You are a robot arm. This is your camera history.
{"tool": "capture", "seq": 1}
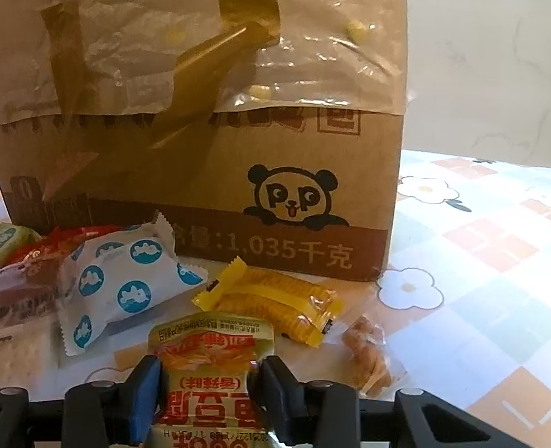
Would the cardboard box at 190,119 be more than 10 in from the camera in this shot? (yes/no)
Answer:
no
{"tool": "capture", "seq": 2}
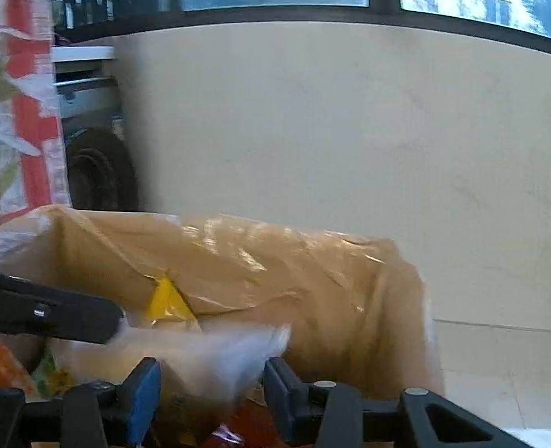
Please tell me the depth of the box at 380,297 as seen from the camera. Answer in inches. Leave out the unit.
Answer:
9.3
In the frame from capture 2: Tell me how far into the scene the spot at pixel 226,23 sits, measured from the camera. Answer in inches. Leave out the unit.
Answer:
49.0
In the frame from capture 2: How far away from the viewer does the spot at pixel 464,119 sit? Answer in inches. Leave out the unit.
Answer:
47.1
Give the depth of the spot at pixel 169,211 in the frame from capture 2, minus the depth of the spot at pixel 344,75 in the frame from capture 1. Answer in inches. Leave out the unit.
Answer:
51.0
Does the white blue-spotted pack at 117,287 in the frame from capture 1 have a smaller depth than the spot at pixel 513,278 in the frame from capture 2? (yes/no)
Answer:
yes
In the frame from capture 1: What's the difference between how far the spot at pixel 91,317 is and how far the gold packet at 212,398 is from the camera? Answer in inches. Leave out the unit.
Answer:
2.6
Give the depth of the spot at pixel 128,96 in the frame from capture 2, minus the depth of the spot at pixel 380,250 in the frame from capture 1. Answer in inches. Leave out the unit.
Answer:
44.8
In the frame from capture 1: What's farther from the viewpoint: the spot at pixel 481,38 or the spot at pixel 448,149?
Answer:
spot at pixel 448,149
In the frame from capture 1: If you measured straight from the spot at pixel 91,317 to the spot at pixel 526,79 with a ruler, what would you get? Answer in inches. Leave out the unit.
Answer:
60.9
